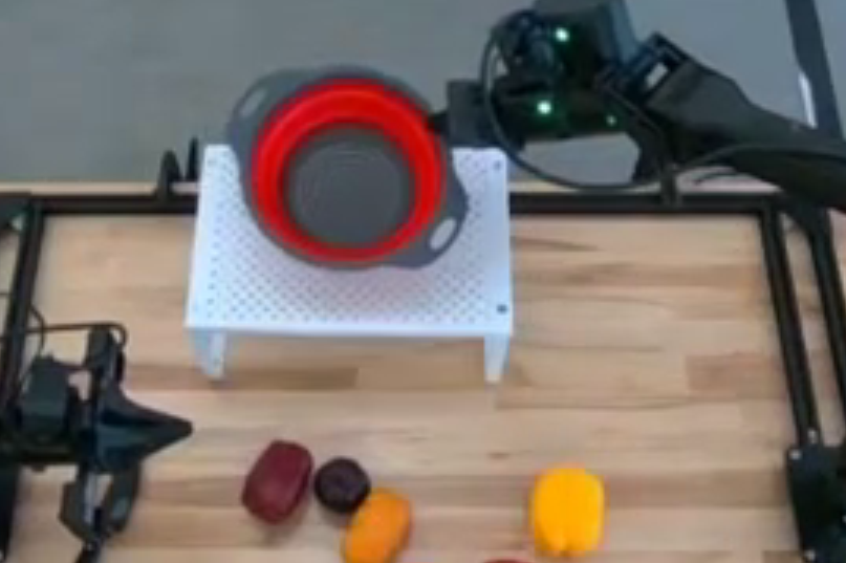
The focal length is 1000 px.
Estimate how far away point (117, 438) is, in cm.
84.2
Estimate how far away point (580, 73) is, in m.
0.82
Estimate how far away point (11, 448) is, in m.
0.85
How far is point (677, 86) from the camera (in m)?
0.78
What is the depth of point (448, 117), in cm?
84.5
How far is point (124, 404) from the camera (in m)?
0.86
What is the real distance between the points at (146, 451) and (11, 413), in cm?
11.7
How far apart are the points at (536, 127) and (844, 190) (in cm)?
26.6
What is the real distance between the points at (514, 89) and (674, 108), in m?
0.16
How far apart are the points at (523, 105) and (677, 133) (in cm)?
15.0
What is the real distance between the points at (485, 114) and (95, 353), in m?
0.39
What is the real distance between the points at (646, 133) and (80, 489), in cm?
53.3
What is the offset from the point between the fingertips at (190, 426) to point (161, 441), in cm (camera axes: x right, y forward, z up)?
-2.4, -0.3, -1.3
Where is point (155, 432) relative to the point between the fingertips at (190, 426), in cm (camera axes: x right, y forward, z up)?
-2.7, -1.1, -0.4
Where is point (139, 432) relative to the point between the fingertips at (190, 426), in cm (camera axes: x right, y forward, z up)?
-4.0, -1.3, -0.4
